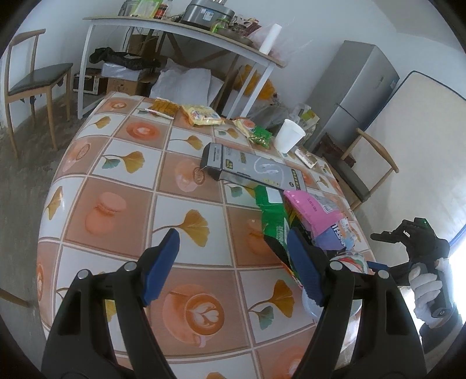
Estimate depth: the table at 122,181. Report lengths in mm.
Depth: 202 mm.
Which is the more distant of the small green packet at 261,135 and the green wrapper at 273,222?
The small green packet is further away.
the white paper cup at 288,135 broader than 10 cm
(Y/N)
N
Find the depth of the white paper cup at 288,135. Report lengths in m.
Looks like 0.466 m.
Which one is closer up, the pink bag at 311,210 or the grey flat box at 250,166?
The pink bag is nearer.
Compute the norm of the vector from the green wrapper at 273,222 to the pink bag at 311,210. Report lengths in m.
0.085 m
